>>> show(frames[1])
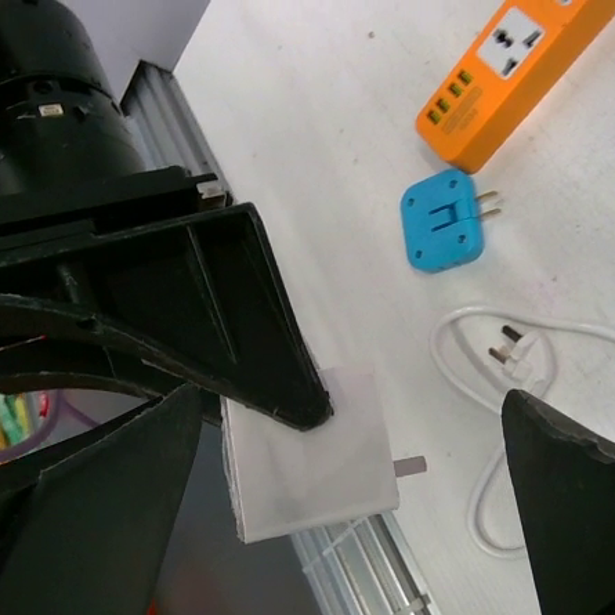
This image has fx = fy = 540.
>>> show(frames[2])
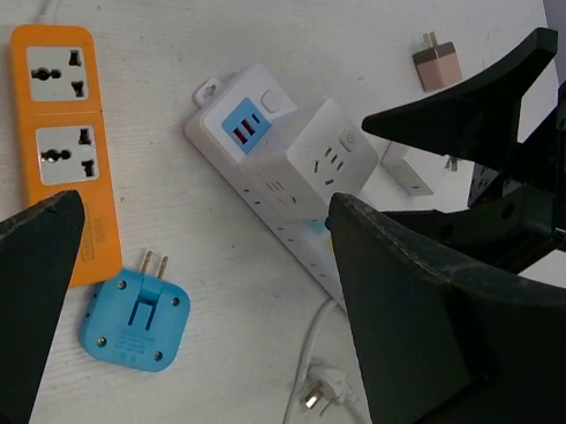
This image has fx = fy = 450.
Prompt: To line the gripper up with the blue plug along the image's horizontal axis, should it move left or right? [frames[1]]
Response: right

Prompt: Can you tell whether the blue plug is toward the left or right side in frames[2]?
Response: left

